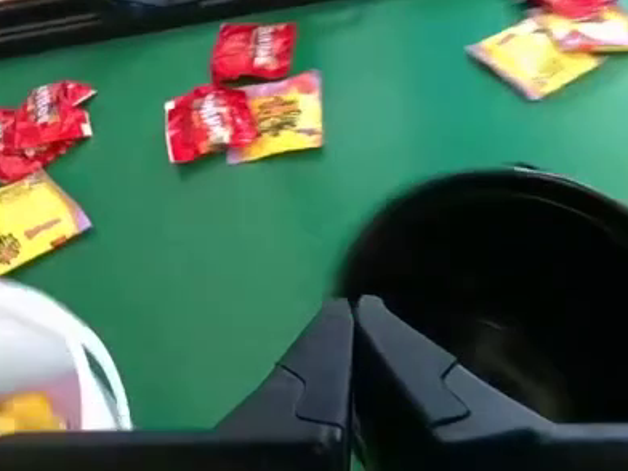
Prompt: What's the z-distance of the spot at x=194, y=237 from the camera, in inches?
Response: ~14.4 inches.

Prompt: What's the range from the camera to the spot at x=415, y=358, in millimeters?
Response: ~76 millimeters.

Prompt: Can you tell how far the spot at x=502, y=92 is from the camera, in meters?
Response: ~0.421 meters.

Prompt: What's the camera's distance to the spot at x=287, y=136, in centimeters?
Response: ~40.1 centimeters.

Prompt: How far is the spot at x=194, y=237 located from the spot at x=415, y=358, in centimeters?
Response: ~30.6 centimeters.

